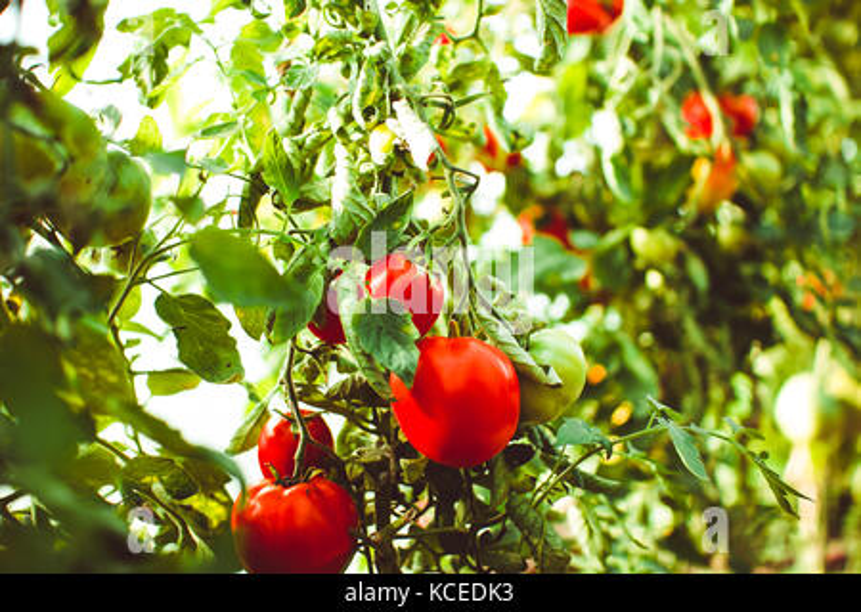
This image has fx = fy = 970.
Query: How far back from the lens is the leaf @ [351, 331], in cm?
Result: Roughly 49.2 cm
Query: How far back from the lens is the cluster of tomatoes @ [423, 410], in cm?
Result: Roughly 52.0 cm
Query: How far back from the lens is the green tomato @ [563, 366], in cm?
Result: Roughly 58.0 cm
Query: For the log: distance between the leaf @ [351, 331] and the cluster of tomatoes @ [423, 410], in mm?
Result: Roughly 63 mm
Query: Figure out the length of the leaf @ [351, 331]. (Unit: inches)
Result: Roughly 2.8 in
